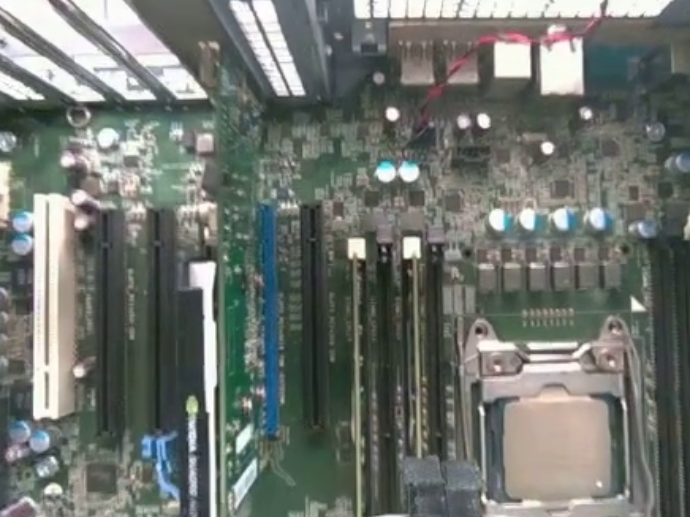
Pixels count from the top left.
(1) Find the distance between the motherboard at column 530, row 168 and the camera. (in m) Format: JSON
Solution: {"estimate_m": 0.257}
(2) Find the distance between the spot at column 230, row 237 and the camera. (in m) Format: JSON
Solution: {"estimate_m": 0.199}
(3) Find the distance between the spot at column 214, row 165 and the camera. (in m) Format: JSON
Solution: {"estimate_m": 0.200}
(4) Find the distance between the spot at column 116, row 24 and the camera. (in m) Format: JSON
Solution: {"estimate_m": 0.189}
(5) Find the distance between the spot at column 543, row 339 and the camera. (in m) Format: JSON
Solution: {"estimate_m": 0.253}
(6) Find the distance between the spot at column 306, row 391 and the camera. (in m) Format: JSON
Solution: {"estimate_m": 0.253}
